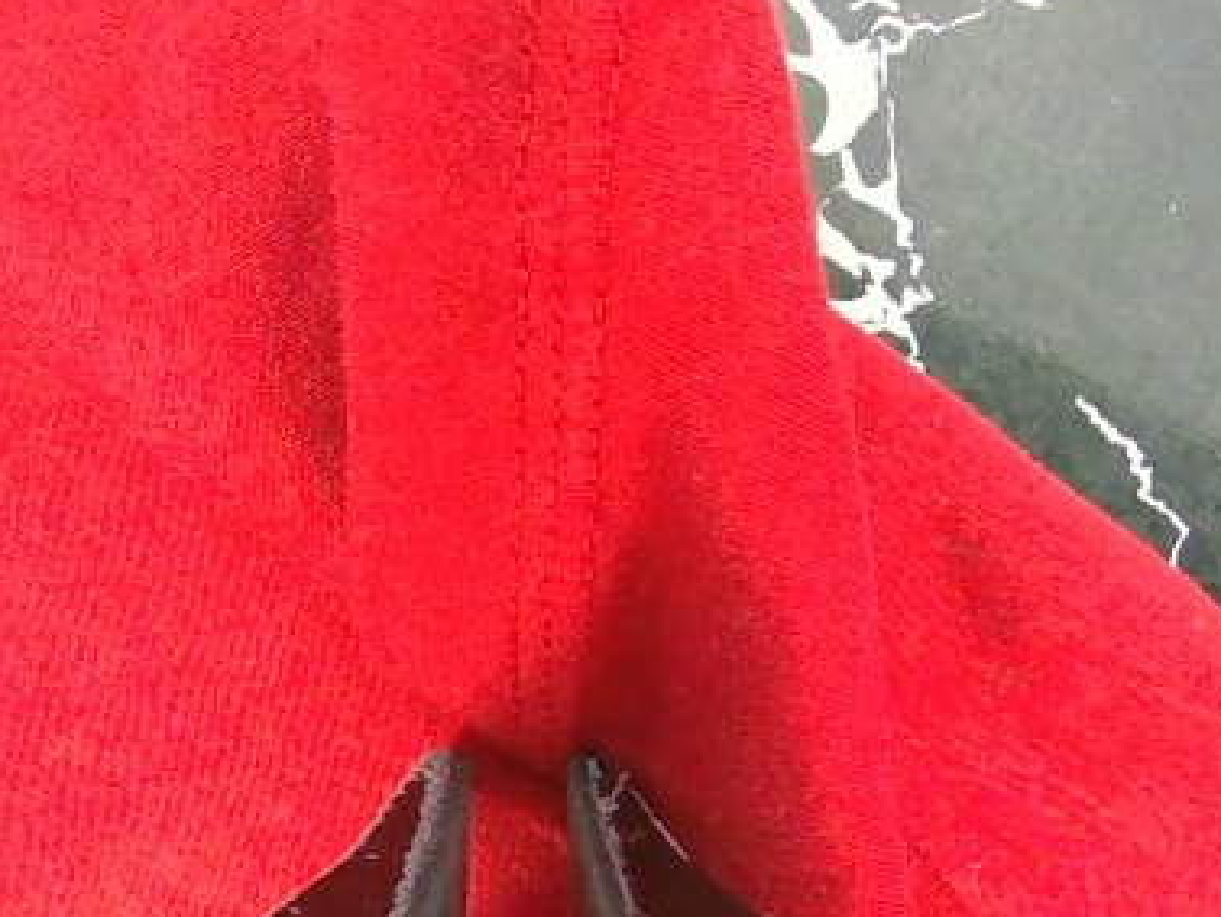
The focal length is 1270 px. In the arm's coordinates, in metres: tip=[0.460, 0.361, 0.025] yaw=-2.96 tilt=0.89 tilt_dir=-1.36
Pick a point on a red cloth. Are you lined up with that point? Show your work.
Red cloth: at (150, 335)
Going straight down, the gripper lands at: (512, 788)
Error right in the picture ≈ -0.040 m
Error up in the picture ≈ 0.052 m
Picture right, in the arm's axes = (cos(yaw), sin(yaw)) = (cos(-2.96), sin(-2.96)) = (-0.984, -0.181)
Picture up, in the arm's axes = (-sin(yaw), cos(yaw)) = (0.181, -0.984)
Move = error right × picture right + error up × picture up = -0.040 × (-0.984, -0.181) + 0.052 × (0.181, -0.984) = (0.049, -0.044) m
New position = tip + move = (0.460, 0.361) + (0.049, -0.044) = (0.509, 0.317) m
Distance to move = √(0.049² + (-0.044)²) = 0.066 m
Lined up (within 0.02 m)? 0.066 ≥ 0.02, so no
